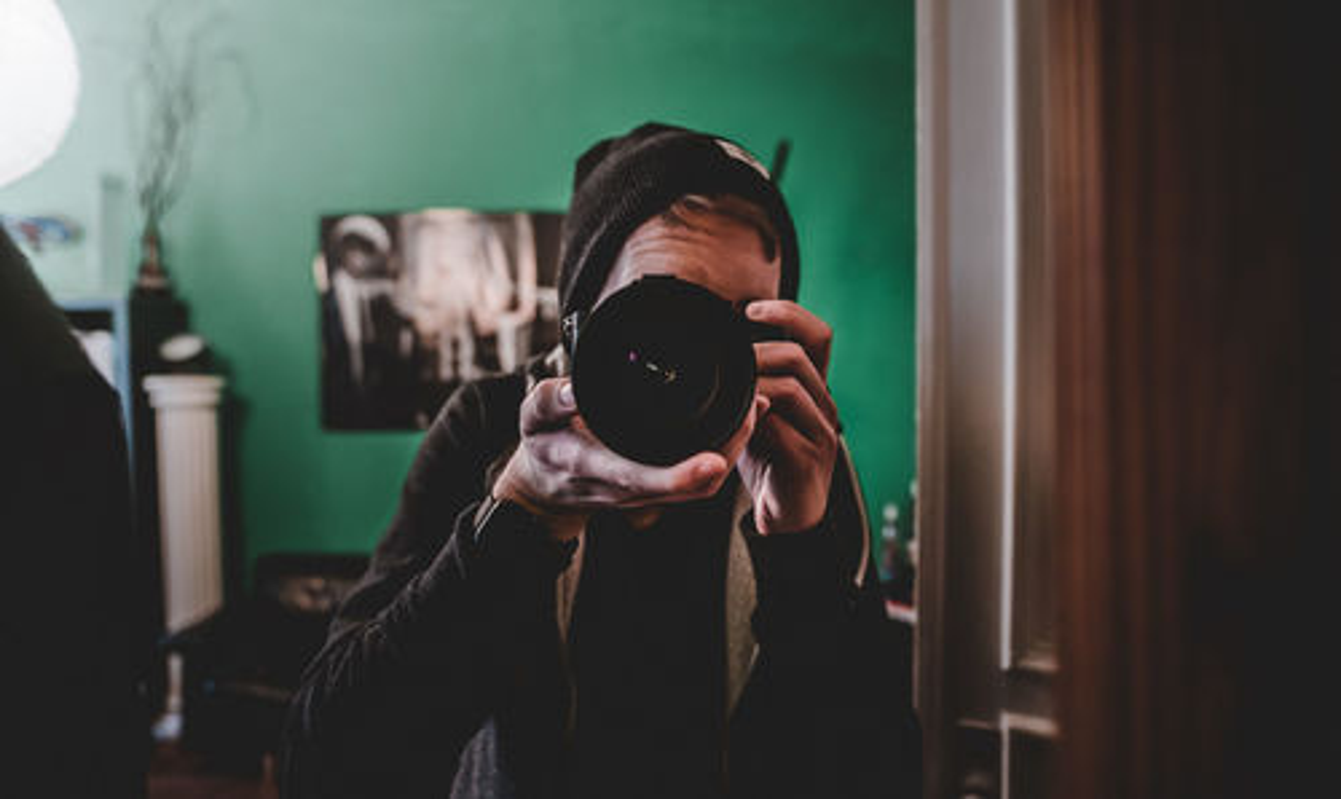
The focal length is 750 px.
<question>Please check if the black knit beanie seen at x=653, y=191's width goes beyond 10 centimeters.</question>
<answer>yep</answer>
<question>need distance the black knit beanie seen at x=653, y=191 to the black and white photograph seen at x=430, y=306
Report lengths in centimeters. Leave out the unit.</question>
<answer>111.1</answer>
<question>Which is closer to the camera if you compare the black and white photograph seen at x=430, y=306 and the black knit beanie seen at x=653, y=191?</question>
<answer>black knit beanie</answer>
